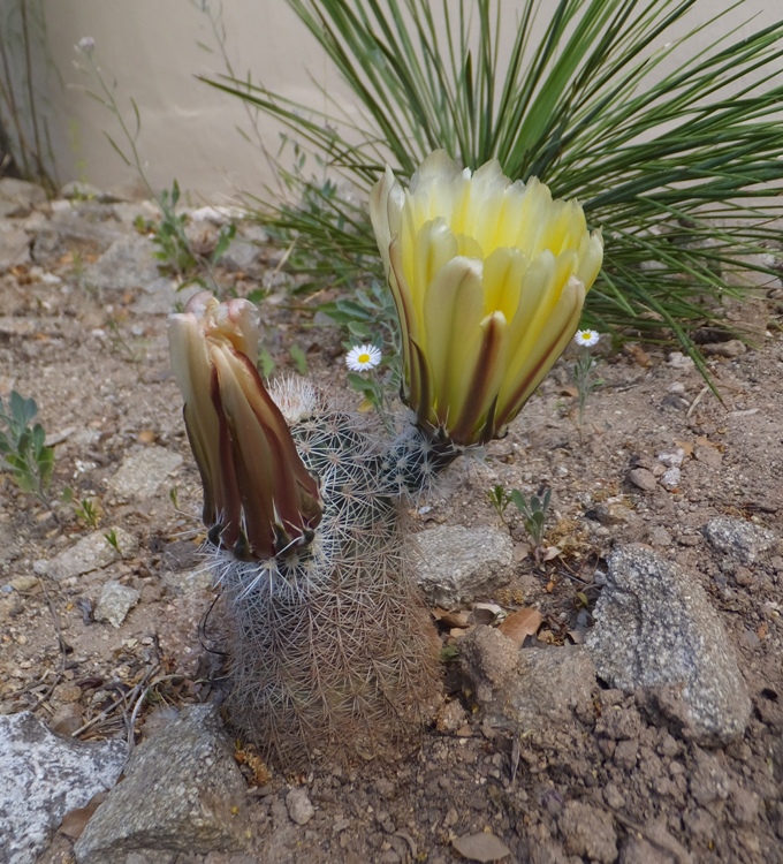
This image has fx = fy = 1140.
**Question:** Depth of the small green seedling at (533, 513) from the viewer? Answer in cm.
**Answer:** 52.5

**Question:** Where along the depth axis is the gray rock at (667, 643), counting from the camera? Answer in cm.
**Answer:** 44.7

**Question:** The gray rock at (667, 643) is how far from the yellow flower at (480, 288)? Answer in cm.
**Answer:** 18.1

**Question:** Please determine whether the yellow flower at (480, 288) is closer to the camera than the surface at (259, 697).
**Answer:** yes

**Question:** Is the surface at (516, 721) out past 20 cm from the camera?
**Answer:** yes

